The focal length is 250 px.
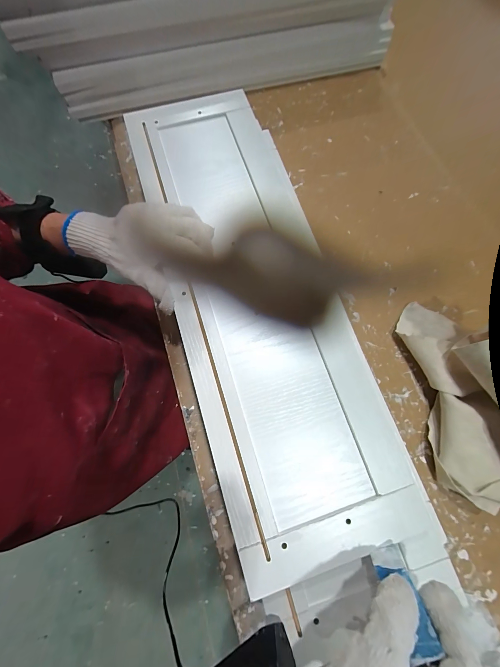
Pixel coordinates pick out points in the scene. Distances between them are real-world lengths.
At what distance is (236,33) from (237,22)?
0.023 m

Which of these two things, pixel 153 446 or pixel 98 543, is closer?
pixel 153 446

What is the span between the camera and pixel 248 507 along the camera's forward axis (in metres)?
0.238

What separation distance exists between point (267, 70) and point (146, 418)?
61.4 cm

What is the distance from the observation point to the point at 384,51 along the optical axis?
0.475m

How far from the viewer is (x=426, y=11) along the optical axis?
0.444 metres

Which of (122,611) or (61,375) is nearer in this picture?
(61,375)

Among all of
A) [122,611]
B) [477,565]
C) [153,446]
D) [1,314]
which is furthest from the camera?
[122,611]

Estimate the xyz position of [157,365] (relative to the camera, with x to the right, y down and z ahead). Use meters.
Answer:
(-0.143, 0.050, 0.391)

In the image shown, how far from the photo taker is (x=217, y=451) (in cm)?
24.9

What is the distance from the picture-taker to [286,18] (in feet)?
1.321

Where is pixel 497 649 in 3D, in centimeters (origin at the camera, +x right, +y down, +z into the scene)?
(26.7, 34.1, 27.4)

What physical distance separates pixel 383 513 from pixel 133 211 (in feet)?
1.287

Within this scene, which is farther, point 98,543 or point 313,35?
point 98,543

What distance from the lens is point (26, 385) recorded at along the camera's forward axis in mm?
169

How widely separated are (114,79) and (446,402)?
702 millimetres

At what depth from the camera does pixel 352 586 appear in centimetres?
23.6

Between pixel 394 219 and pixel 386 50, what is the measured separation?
0.349 meters

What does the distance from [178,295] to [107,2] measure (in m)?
0.438

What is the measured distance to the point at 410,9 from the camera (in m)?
0.446

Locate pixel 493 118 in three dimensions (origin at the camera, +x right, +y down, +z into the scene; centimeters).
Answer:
(56.9, -50.1, 59.3)

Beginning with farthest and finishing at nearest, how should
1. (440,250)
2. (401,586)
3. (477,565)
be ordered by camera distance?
(440,250) > (477,565) > (401,586)

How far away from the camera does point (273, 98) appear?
475 millimetres
